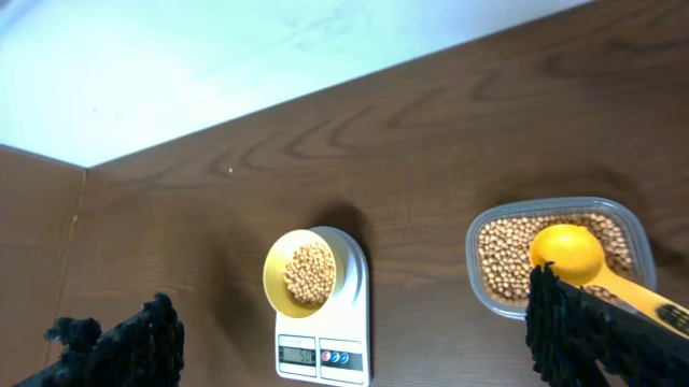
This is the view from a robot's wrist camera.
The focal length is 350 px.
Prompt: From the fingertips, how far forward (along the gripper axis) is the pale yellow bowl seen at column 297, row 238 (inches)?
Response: 13.9 inches

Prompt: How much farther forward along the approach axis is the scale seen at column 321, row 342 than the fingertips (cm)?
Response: 29.1 centimetres

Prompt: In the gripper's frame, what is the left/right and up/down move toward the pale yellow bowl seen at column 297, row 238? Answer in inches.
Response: 2.5 inches left, 7.7 inches down

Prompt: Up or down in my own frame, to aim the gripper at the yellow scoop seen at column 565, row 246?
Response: down

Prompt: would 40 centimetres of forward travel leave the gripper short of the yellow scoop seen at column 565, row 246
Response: no

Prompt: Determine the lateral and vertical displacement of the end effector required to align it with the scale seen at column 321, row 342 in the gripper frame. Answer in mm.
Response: 30 millimetres left, 331 millimetres down

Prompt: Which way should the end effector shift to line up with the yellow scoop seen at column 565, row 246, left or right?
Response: right

